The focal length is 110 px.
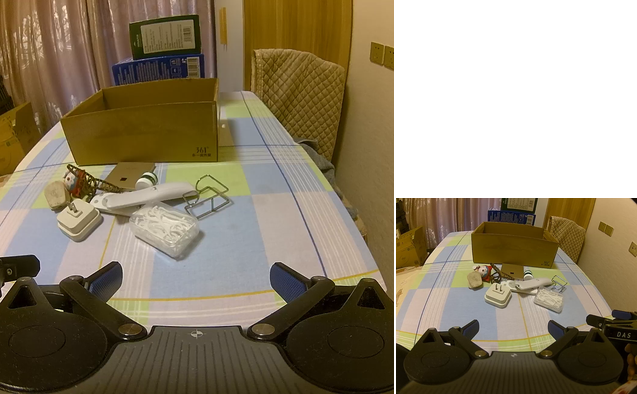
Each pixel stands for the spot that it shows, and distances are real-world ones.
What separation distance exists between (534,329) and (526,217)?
608mm

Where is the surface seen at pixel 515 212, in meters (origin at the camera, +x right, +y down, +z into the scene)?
(0.010, -0.466, 0.521)

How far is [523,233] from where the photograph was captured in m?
0.543

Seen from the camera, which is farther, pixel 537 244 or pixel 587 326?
pixel 537 244

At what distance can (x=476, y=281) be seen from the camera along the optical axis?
1.065 feet

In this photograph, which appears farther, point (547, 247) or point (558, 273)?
point (558, 273)

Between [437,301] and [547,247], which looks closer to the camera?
[437,301]

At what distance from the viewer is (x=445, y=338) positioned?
8.0cm

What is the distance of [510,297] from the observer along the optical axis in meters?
0.332

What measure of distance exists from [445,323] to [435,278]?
21.5 centimetres

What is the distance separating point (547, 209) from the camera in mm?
686

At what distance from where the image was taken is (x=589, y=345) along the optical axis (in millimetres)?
58

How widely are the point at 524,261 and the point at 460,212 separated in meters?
1.379

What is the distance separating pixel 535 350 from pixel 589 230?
46.77 inches

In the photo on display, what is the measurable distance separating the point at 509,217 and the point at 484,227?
0.530 ft

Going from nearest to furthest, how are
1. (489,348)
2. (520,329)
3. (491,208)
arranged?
1. (489,348)
2. (520,329)
3. (491,208)

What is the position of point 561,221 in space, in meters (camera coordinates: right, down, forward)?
(0.399, -0.599, 0.729)

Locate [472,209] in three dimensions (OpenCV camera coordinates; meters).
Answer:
(-0.572, -1.155, 1.137)

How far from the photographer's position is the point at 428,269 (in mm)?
379

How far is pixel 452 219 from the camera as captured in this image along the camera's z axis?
1.183m

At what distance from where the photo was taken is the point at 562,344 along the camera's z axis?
6.7cm

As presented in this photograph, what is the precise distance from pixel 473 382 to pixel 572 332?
81 mm

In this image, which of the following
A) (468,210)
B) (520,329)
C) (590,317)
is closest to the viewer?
(590,317)
